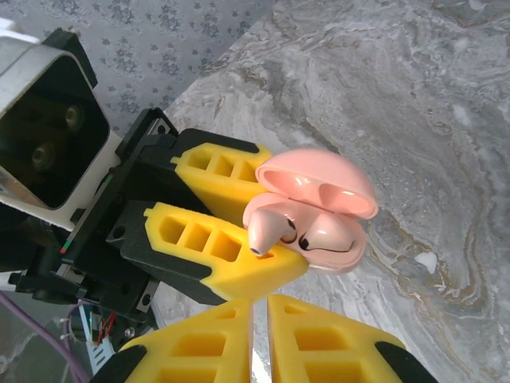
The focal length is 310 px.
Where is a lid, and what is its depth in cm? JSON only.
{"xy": [315, 177], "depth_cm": 10.6}
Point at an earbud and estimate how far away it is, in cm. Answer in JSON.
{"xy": [328, 234], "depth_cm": 10.8}
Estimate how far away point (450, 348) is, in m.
0.276
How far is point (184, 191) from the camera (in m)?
0.148
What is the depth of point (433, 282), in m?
0.303
